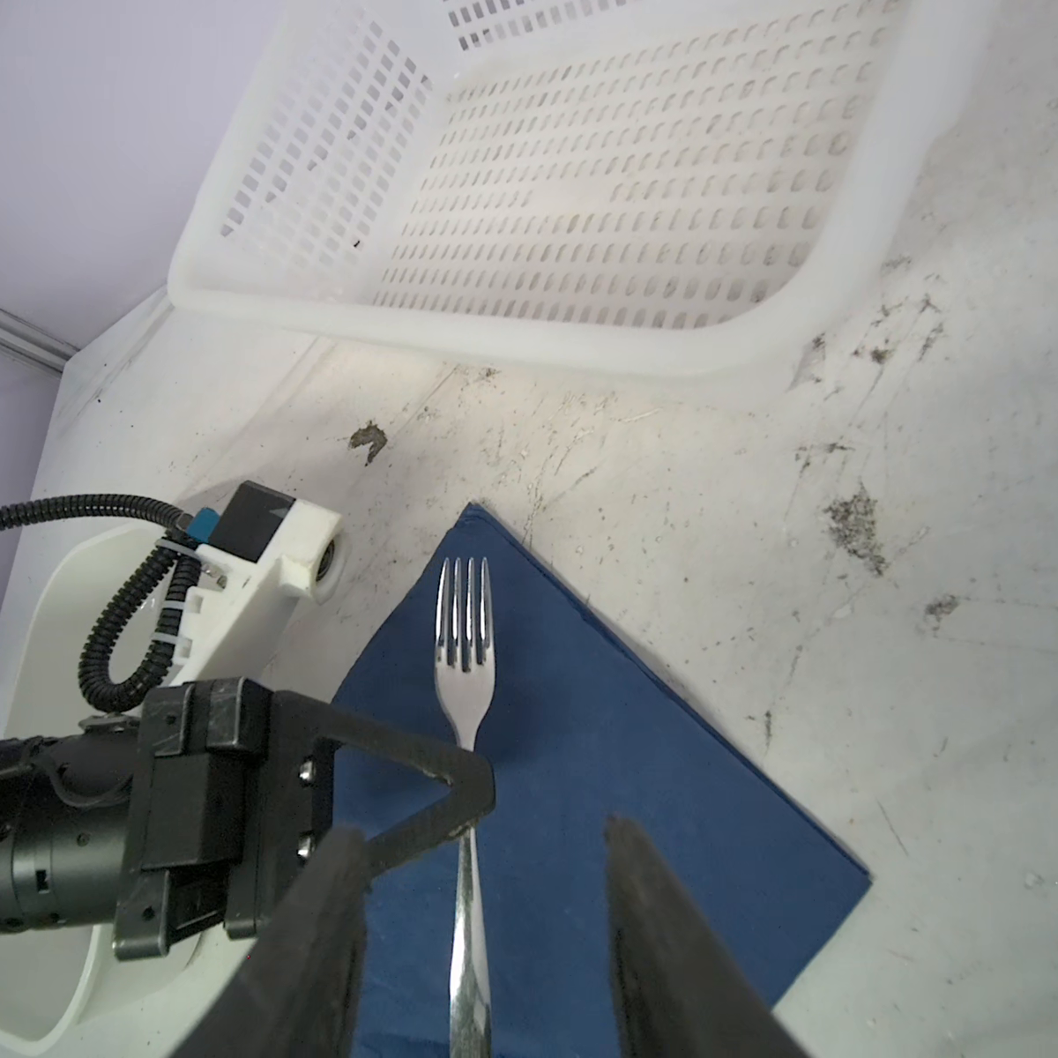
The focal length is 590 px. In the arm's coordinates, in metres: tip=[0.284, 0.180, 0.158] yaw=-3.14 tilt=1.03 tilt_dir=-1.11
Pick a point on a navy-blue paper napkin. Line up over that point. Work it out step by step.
Navy-blue paper napkin: pixel (595, 747)
Going straight down, the gripper lands at: (718, 816)
Error right in the picture: about -0.042 m
Error up in the picture: about 0.022 m
Picture right, in the arm's axes = (cos(yaw), sin(yaw)) = (cos(-3.14), sin(-3.14)) = (-1.000, -0.002)
Picture up, in the arm's axes = (-sin(yaw), cos(yaw)) = (0.002, -1.000)
Move = error right * picture right + error up * picture up = -0.042 * (-1.000, -0.002) + 0.022 * (0.002, -1.000) = (0.042, -0.022) m
Goal = tip + move = (0.284, 0.180) + (0.042, -0.022) = (0.326, 0.158) m
Distance to move = sqrt(0.042^2 + (-0.022)^2) = 0.047 m
Lined up already (within 0.02 m)? 0.047 >= 0.02, so no
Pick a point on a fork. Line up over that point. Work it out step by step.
Fork: pixel (465, 589)
Going straight down, the gripper lands at: (718, 816)
Error right in the picture: about -0.100 m
Error up in the picture: about 0.090 m
Picture right, in the arm's axes = (cos(yaw), sin(yaw)) = (cos(-3.14), sin(-3.14)) = (-1.000, -0.002)
Picture up, in the arm's axes = (-sin(yaw), cos(yaw)) = (0.002, -1.000)
Move = error right * picture right + error up * picture up = -0.100 * (-1.000, -0.002) + 0.090 * (0.002, -1.000) = (0.100, -0.090) m
Goal = tip + move = (0.284, 0.180) + (0.100, -0.090) = (0.384, 0.090) m
Distance to move = sqrt(0.100^2 + (-0.090)^2) = 0.135 m
Lined up already (within 0.02 m)? 0.135 >= 0.02, so no
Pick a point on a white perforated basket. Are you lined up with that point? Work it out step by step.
White perforated basket: pixel (595, 185)
Going straight down, the gripper lands at: (718, 816)
Error right in the picture: about -0.014 m
Error up in the picture: about 0.277 m
Picture right, in the arm's axes = (cos(yaw), sin(yaw)) = (cos(-3.14), sin(-3.14)) = (-1.000, -0.002)
Picture up, in the arm's axes = (-sin(yaw), cos(yaw)) = (0.002, -1.000)
Move = error right * picture right + error up * picture up = -0.014 * (-1.000, -0.002) + 0.277 * (0.002, -1.000) = (0.015, -0.277) m
Goal = tip + move = (0.284, 0.180) + (0.015, -0.277) = (0.299, -0.097) m
Distance to move = sqrt(0.015^2 + (-0.277)^2) = 0.277 m
Lined up (within 0.02 m)? 0.277 >= 0.02, so no
